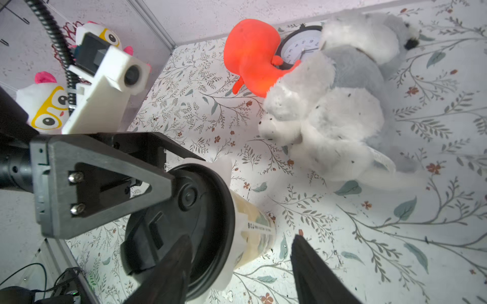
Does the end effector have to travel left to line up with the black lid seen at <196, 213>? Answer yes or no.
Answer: Yes
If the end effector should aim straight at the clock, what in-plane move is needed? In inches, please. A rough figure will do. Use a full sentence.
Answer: To center the clock on the tool axis, the gripper moves 5 inches to the right and 4 inches up.
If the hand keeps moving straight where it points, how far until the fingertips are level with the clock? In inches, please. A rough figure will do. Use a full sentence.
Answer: Looking down the gripper's axis, the fingertips are behind the clock by 14 inches.
